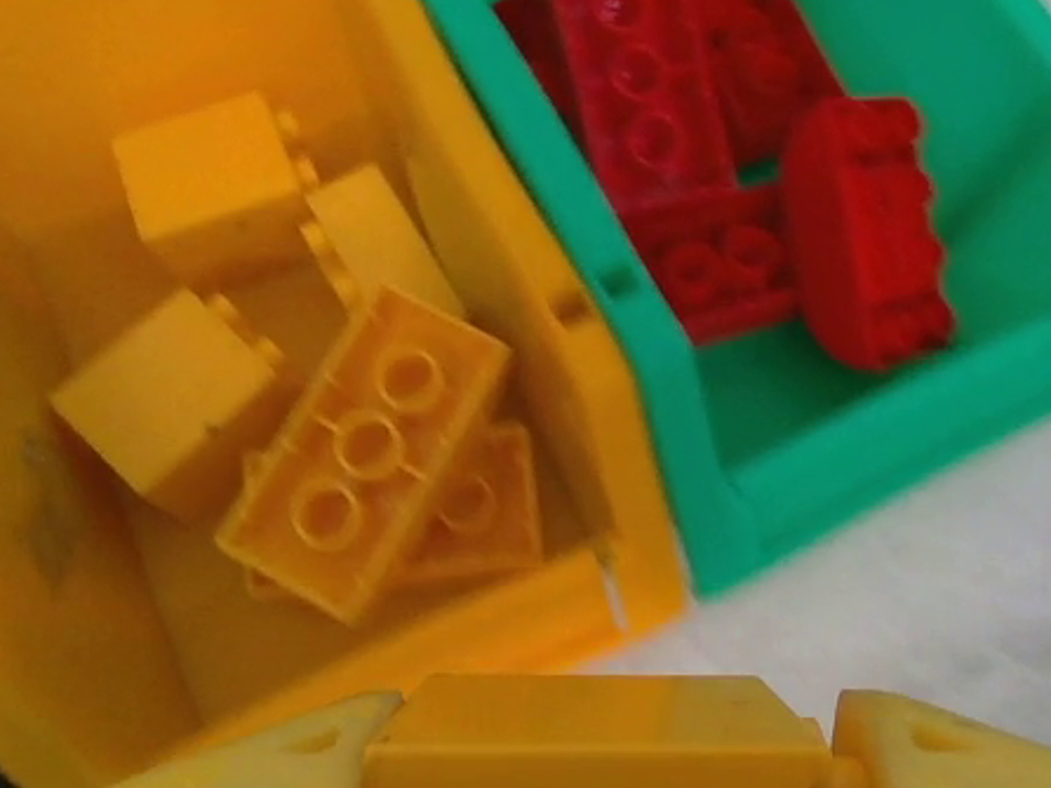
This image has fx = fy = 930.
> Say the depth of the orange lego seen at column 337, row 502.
Its depth is about 7.4 inches.
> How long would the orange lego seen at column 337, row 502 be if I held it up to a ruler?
Roughly 2.5 inches.
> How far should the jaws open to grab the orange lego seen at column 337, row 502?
I'd estimate 1.3 inches.
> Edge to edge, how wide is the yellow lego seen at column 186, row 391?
1.6 inches, roughly.
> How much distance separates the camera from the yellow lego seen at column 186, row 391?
Depth: 7.9 inches.
